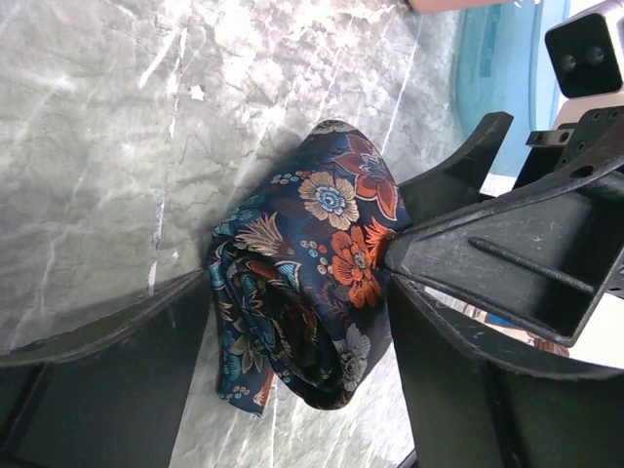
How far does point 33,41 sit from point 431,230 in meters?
0.137

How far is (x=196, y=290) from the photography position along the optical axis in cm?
13.3

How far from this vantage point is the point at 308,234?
133 mm

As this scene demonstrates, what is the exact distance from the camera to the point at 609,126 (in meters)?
0.169

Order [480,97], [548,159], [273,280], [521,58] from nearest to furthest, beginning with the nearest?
[273,280] → [548,159] → [521,58] → [480,97]

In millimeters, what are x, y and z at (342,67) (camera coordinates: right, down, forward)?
(19, -98, 221)

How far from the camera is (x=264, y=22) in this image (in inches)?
6.60

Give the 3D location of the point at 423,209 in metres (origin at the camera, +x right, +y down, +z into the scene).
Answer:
(0.070, -0.017, 0.236)

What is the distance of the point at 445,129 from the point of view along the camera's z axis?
38.3cm

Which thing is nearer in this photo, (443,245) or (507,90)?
(443,245)

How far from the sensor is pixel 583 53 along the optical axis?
20.4cm

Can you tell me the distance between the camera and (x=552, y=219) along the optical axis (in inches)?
5.83

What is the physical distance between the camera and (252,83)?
164mm

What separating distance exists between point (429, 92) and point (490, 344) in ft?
1.004

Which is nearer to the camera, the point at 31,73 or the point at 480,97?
the point at 31,73

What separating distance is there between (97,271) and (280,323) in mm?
62

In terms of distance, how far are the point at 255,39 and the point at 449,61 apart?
0.927ft
